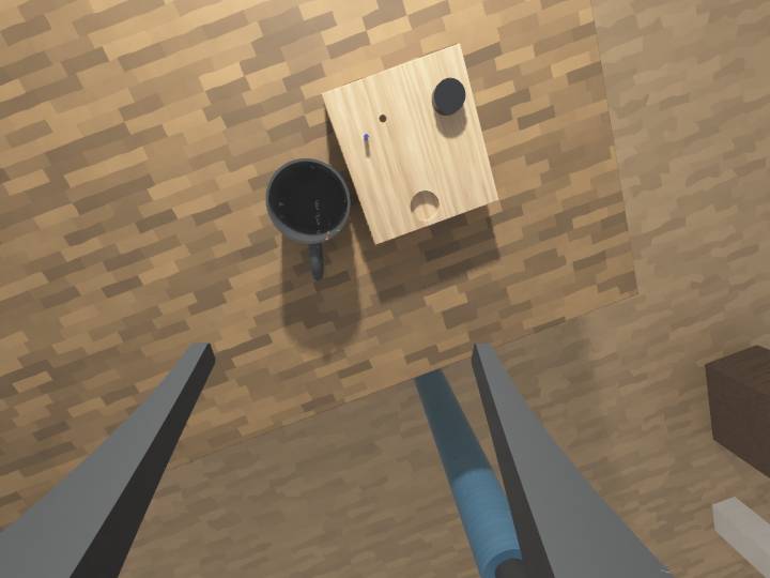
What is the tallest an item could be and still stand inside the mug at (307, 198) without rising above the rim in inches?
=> 2.3 inches
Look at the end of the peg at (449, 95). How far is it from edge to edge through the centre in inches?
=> 1.2 inches
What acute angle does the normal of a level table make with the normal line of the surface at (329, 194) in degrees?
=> 0 degrees
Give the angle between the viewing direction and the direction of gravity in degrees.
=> 16 degrees
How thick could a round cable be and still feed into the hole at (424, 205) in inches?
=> 1.2 inches
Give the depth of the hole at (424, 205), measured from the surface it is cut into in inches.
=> 0.3 inches
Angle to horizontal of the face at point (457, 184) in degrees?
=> 0 degrees
